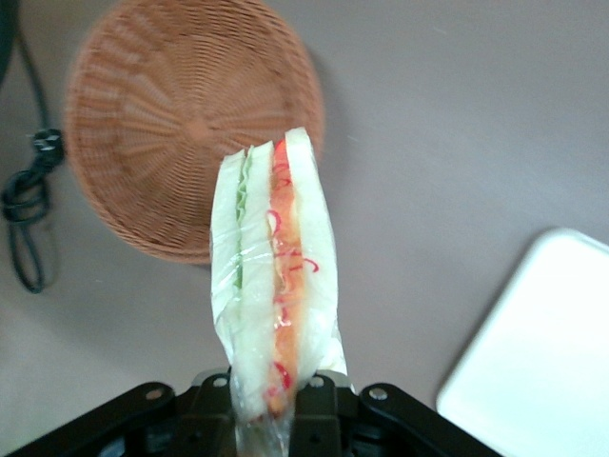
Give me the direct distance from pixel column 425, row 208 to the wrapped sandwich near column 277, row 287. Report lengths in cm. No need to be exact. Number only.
32
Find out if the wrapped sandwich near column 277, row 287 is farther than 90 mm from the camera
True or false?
true
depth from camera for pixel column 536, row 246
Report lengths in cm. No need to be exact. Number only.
40
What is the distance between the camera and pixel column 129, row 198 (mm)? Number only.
443
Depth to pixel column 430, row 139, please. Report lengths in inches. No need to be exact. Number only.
16
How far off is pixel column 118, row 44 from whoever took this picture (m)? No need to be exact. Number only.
0.41
